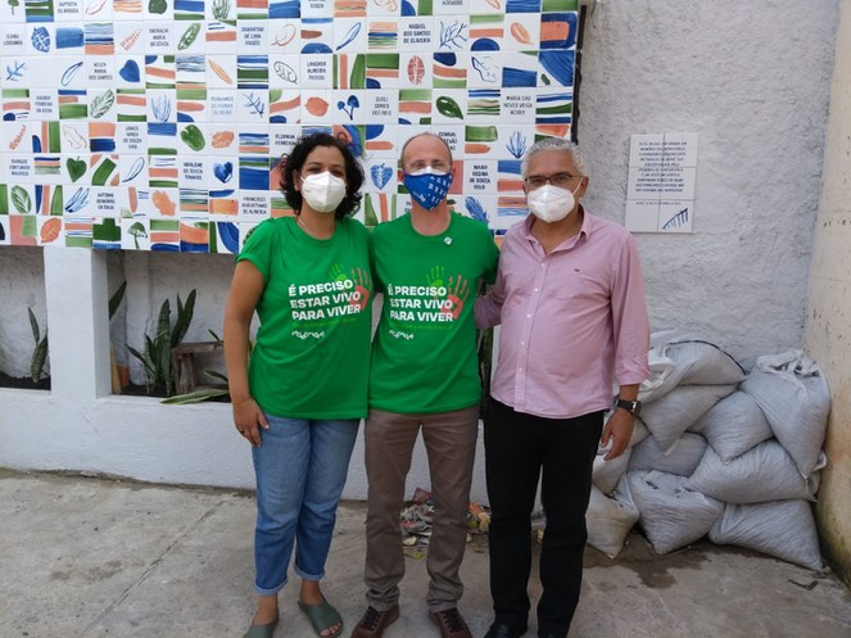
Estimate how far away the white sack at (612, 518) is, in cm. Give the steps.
Opposite edges: (617, 499), (593, 548)
Physical size ≈ 26.5 cm
Size in pixels = √((617 - 593)² + (548 - 499)²) = 55 px
Focal length ≈ 670 px
Depth = focal length · physical size / size in pixels = 670 · 26.5 / 55 = 322.8 cm
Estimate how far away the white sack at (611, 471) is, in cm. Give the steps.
Opposite edges: (629, 447), (603, 493)
Physical size ≈ 26.7 cm
Size in pixels = √((629 - 603)² + (493 - 447)²) = 53 px
Depth = focal length · physical size / size in pixels = 670 · 26.7 / 53 = 337.5 cm
